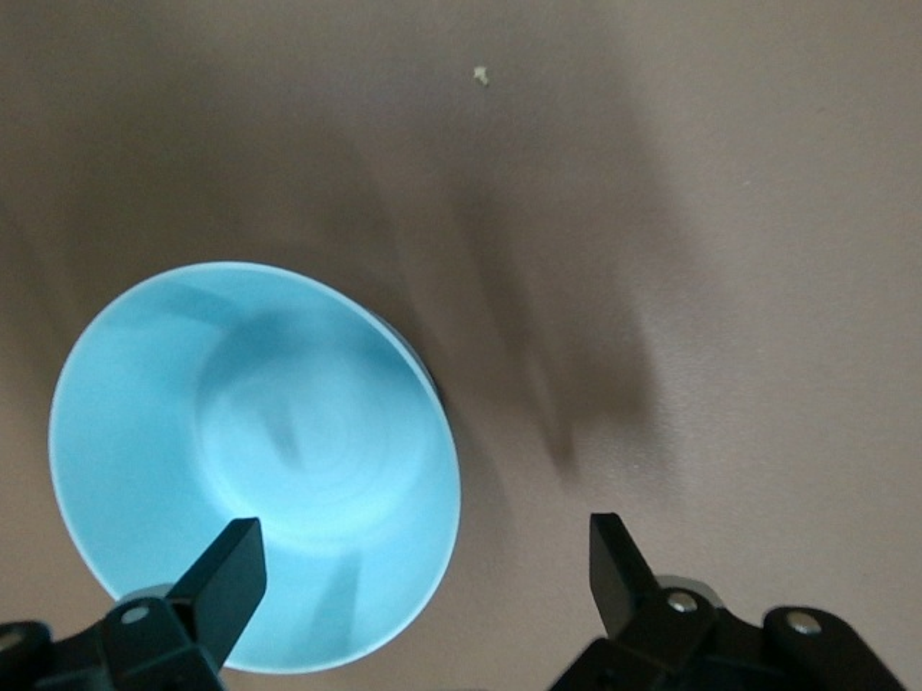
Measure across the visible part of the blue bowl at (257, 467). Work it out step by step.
True size ≈ 11.8 cm
Edge pixels: (71, 353), (443, 574)
Apparent size = √((443 - 71)² + (574 - 353)²) = 433 px
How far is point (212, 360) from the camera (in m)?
0.18
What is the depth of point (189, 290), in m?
0.15
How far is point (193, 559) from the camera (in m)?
0.18
